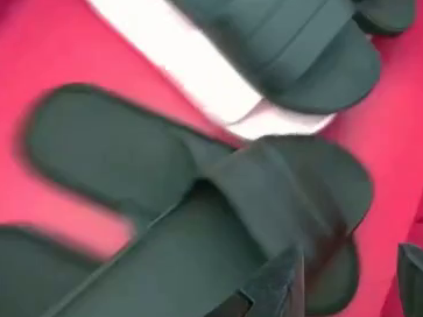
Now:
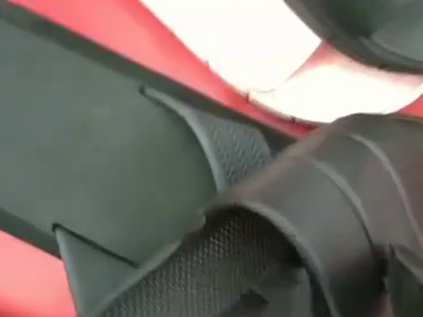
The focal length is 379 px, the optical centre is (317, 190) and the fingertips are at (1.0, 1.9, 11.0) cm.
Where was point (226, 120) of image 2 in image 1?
[208, 142]
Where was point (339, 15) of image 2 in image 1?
[266, 85]
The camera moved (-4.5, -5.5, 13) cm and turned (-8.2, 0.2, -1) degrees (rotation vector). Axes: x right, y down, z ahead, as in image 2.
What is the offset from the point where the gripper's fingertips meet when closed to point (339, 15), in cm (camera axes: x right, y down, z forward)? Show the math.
Match in image 1: (266, 85)
Lens distortion: small
Without the rotation = (266, 85) rotated by (8.2, -0.2, 1) degrees = (264, 23)
Disparity in x = 264 − 339 = -75 px
Pixels from centre = 264 − 317 = -53 px
Depth = (focal length × move right − pixels from centre × move ahead) ÷ disparity = (379 × (-4.5) − (-53) × 13) ÷ (-75) = (-1705.5 − (-689)) ÷ (-75) = -1016.5 ÷ (-75) = 13.6 cm
Right of the camera = (x − centre x) × depth ÷ focal length = (339 − 317) × 13.6 ÷ 379 = 0.8 cm
Down from the camera = (y − centre y) × depth ÷ focal length = (15 − 190) × 13.6 ÷ 379 = -6.3 cm
Offset = (right, down, depth) − fingertips = (0.8, -6.3, 13.6) − (1.0, 1.9, 11.0) = (-0.2, -8.2, 2.6) cm
Between the fingers? no
